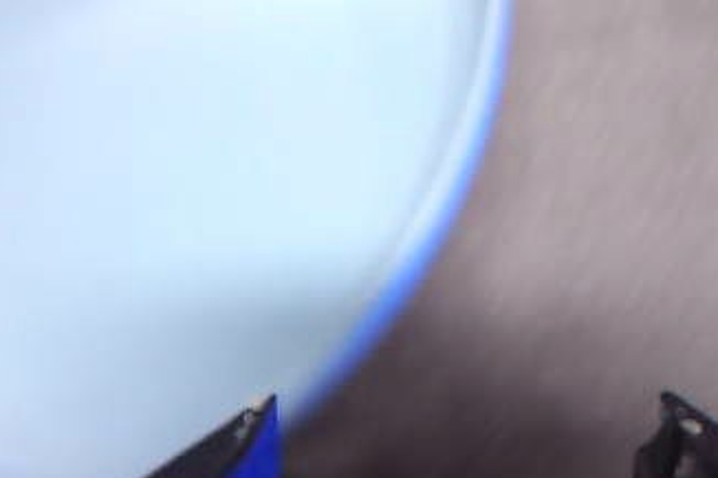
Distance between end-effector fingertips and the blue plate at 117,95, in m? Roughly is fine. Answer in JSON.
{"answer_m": 0.17}
